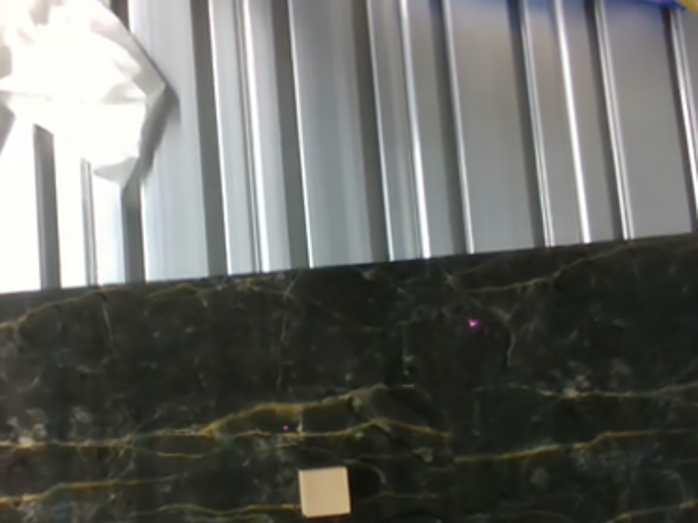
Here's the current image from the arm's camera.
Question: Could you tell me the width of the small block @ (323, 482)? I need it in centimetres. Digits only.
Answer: 2.2

